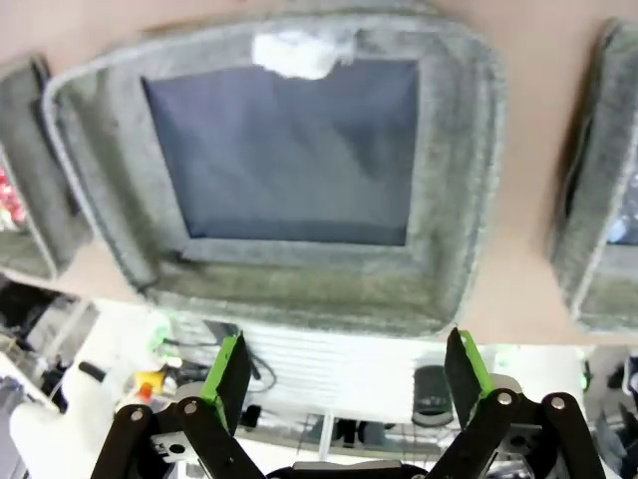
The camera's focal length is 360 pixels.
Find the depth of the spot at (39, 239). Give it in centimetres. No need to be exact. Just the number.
27
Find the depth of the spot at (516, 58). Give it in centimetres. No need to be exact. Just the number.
20
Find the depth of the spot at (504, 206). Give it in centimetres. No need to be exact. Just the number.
27
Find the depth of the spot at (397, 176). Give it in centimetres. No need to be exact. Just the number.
27
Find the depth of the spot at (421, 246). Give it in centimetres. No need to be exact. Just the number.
30
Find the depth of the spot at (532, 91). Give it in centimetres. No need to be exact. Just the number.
21
